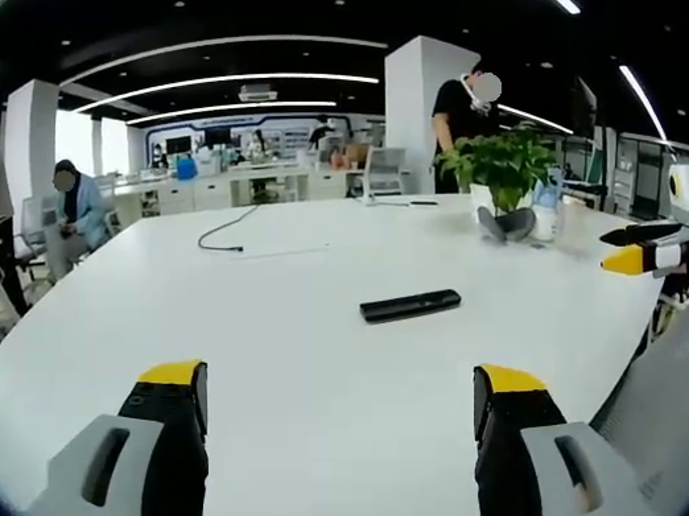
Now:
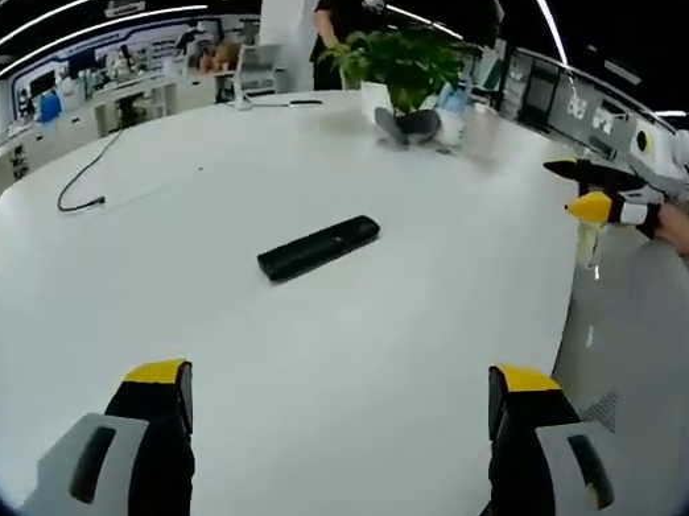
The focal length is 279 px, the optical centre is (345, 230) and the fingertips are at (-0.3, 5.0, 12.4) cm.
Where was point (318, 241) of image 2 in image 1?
[410, 302]
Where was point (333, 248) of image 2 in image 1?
[421, 308]
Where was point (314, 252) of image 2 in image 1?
[405, 309]
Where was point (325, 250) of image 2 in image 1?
[414, 308]
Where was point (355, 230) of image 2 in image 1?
[441, 298]
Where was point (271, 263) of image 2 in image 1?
[369, 310]
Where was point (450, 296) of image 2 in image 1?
[508, 353]
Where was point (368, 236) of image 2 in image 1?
[451, 304]
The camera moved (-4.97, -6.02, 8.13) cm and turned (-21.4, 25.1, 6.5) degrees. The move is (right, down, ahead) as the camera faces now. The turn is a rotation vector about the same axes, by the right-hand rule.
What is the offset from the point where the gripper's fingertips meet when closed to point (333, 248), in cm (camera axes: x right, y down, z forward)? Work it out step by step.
Match in image 1: (421, 308)
Lens distortion: too large to triangulate
Depth ≈ 31.2 cm
Right of the camera = (x - centre x) * depth / focal length = (333 - 345) * 31.2 / 279 = -1.3 cm
Down from the camera = (y - centre y) * depth / focal length = (248 - 230) * 31.2 / 279 = 2.0 cm
Offset = (right, down, depth) - fingertips = (-1.3, 2.0, 31.2) - (-0.3, 5.0, 12.4) = (-1.0, -3.0, 18.8) cm
Is that point where the fingertips would close? no
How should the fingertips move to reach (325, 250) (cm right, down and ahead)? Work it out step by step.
Match in image 1: (414, 308)
Lens distortion: too large to triangulate
Depth ≈ 30.8 cm
Right of the camera = (x - centre x) * depth / focal length = (325 - 345) * 30.8 / 279 = -2.2 cm
Down from the camera = (y - centre y) * depth / focal length = (250 - 230) * 30.8 / 279 = 2.2 cm
Offset = (right, down, depth) - fingertips = (-2.2, 2.2, 30.8) - (-0.3, 5.0, 12.4) = (-1.9, -2.8, 18.4) cm
Is that point where the fingertips would close? no
